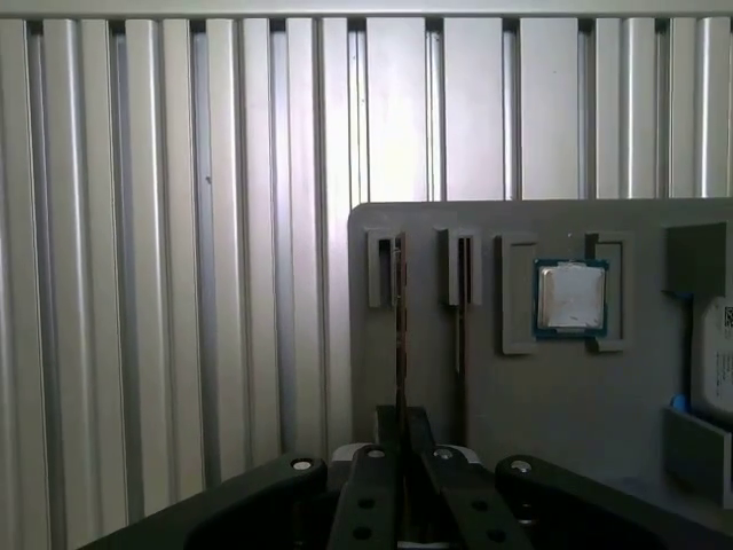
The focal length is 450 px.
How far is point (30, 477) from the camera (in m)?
0.227
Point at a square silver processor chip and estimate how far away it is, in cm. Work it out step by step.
Location: (570, 300)
Edges: (570, 330), (572, 263)
Apparent span = sqrt((572 - 570)**2 + (330 - 263)**2) = 67 px
Physical span ~ 3.2 cm
Depth = focal length * physical span / apparent span = 450 * 3.2 / 67 = 21.5 cm
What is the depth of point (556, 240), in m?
0.222
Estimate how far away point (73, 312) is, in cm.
22.5
